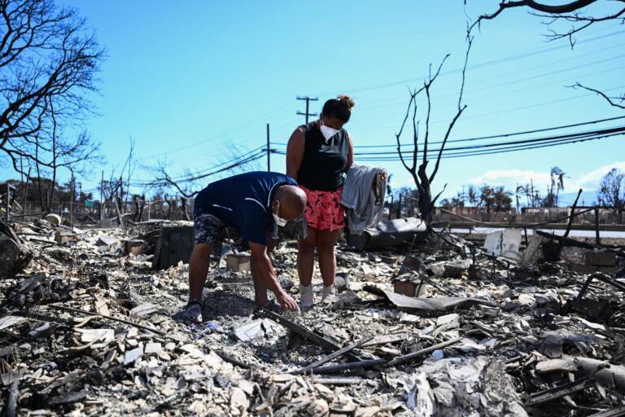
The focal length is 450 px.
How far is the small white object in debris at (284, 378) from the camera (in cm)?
230.7
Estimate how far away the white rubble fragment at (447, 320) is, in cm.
342.6
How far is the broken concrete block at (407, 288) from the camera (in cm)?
461.7
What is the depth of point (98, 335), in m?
2.596
